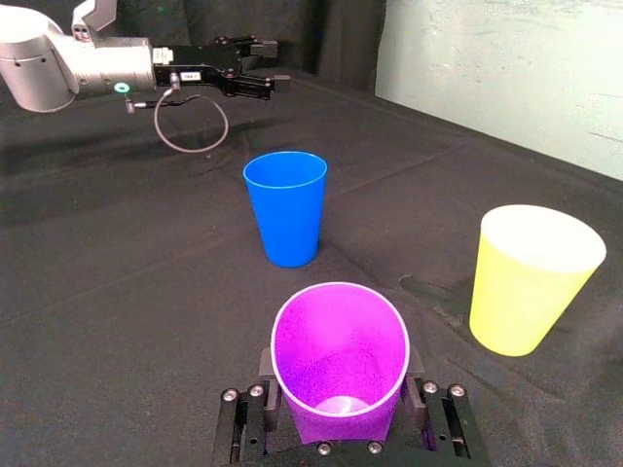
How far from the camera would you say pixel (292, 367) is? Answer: The depth is 18.0 cm.
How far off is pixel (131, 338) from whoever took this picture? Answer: Maybe 26.7 cm.
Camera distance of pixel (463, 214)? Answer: The camera is 38.3 cm from pixel (463, 214).
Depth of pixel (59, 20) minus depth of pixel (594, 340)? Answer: Roughly 45.0 cm.
